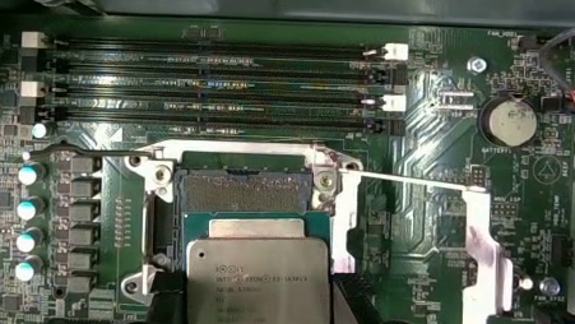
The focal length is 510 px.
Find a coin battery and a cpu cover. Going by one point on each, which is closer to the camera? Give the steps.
Coin battery: at (511, 123), depth ≈ 21.1 cm
Cpu cover: at (486, 249), depth ≈ 16.8 cm
Depths: 16.8 < 21.1
Answer: cpu cover
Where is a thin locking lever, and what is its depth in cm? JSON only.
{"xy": [420, 183], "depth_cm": 21.8}
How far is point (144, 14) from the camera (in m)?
0.219
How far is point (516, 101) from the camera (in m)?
0.211
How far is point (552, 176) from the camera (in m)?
0.217
